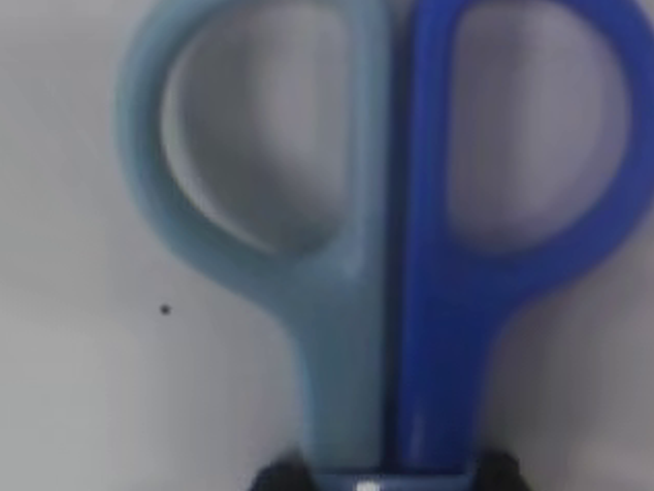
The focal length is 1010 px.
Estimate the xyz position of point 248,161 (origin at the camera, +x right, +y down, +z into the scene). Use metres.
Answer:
(-0.008, -0.008, 0.103)

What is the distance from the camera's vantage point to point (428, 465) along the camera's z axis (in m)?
0.106

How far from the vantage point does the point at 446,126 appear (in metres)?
0.095

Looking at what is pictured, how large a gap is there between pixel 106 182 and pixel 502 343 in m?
0.045

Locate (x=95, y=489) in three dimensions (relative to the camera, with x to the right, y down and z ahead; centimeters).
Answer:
(-2.7, 2.9, 12.0)

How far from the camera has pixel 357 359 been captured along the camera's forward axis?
0.104 meters

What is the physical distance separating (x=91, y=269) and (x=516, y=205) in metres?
0.045

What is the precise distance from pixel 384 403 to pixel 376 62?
0.036 m

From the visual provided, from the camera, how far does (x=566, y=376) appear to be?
0.360ft

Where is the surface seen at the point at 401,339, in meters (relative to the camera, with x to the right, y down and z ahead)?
(0.008, 0.010, 0.103)

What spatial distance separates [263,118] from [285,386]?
3.1cm

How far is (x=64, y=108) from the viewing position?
103 mm

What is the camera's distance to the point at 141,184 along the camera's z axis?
10.1 centimetres

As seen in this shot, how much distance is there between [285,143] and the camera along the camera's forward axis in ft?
0.335

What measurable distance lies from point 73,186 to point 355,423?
0.038 meters

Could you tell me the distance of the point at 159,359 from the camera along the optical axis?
113mm

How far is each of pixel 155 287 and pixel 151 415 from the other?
0.052ft

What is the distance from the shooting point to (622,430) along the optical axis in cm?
11.1
